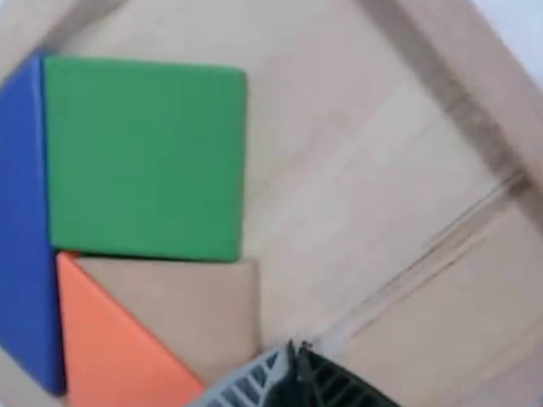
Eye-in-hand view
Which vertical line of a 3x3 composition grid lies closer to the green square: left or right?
Left
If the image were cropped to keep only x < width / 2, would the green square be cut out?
No
